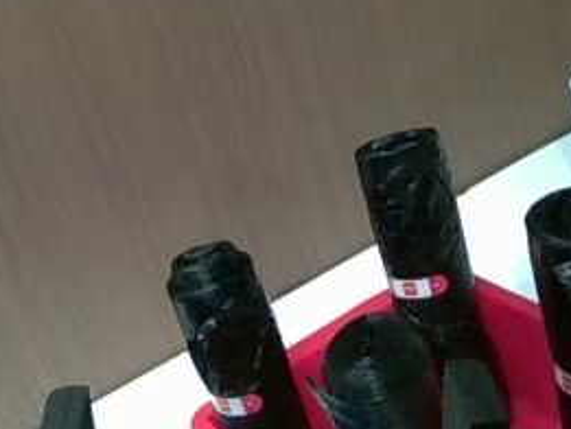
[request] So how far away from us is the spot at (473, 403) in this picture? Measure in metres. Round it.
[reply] 0.18
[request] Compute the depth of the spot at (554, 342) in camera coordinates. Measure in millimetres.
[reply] 365
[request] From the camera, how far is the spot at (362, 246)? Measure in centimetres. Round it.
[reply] 70
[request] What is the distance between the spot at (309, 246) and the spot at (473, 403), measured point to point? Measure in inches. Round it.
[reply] 20
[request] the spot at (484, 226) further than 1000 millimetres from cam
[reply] No
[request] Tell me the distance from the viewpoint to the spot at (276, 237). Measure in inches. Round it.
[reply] 26
